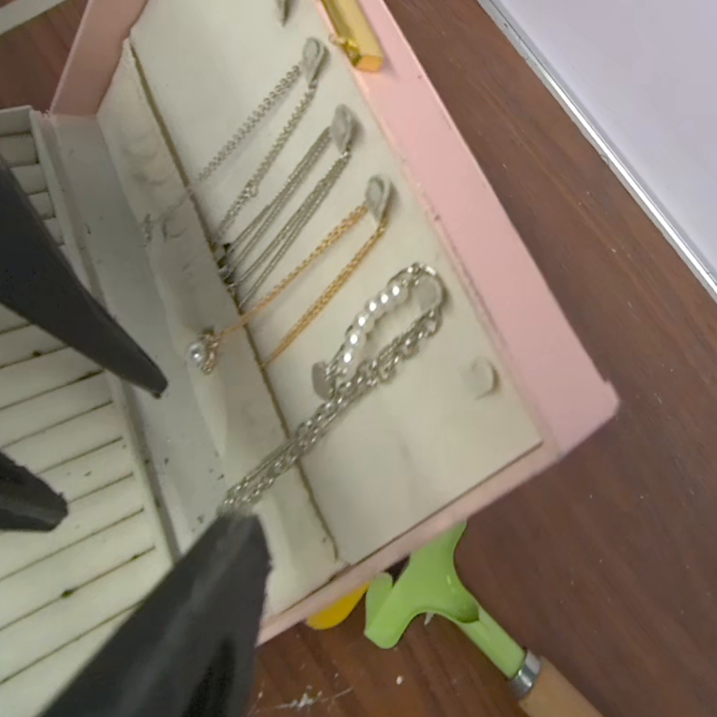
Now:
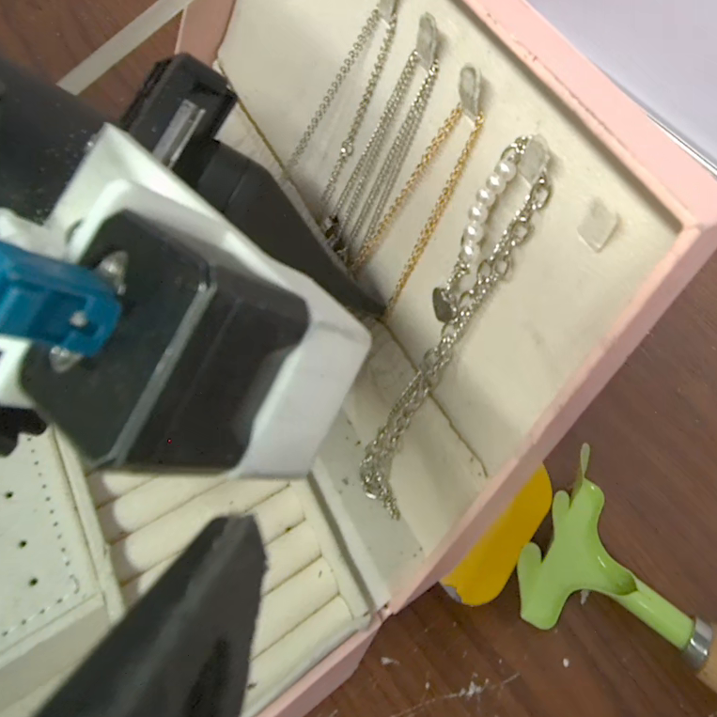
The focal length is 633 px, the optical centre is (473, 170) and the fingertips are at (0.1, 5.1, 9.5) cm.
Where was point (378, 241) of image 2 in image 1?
[268, 297]
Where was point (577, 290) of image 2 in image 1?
[449, 425]
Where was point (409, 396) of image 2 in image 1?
[277, 457]
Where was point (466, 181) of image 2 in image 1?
[361, 277]
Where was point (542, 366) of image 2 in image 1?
[405, 479]
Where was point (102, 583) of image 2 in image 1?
out of view
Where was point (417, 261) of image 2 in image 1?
[305, 328]
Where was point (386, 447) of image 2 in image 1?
[248, 496]
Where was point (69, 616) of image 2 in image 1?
out of view
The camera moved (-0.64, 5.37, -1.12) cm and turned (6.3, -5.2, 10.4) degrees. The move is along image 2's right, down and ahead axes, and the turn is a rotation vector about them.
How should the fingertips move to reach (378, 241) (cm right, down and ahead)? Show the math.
In image 1: (268, 297)
Lens distortion: small
With the camera's turn undone = (268, 297) rotated by (-6.3, 5.2, -10.4) degrees = (357, 398)
Shift in y = 398 - 241 = 157 px
Pixels from centre = 398 - 170 = 228 px
Depth = (focal length * move down - pixels from centre * move ahead) / shift = (633 * 5.37 - 228 * (-1.12)) / 157 = (3399.21 - (-255.36)) / 157 = 3654.57 / 157 = 23.3 cm
Right of the camera: about -3.5 cm
Down from the camera: about 2.4 cm
Offset = (right, down, depth) - fingertips = (-3.5, 2.4, 23.3) - (0.1, 5.1, 9.5) = (-3.6, -2.7, 13.8) cm
Between the fingers? no
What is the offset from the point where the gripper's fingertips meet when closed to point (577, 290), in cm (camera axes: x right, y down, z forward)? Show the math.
In image 1: (449, 425)
Lens distortion: small
With the camera's turn undone = (449, 425) rotated by (-6.3, 5.2, -10.4) degrees = (562, 506)
Shift in y = 506 - 290 = 216 px
Pixels from centre = 506 - 170 = 336 px
Depth = (focal length * move down - pixels from centre * move ahead) / shift = (633 * 5.37 - 336 * (-1.12)) / 216 = (3399.21 - (-376.32)) / 216 = 3775.53 / 216 = 17.5 cm
Right of the camera: about 2.9 cm
Down from the camera: about 3.1 cm
Offset = (right, down, depth) - fingertips = (2.9, 3.1, 17.5) - (0.1, 5.1, 9.5) = (2.8, -2.0, 8.0) cm
Between the fingers? no
